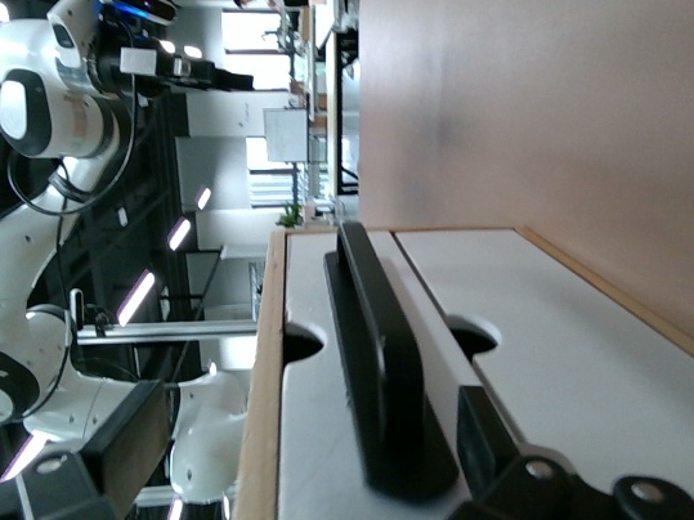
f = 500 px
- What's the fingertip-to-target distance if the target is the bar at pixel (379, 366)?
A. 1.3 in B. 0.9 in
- B
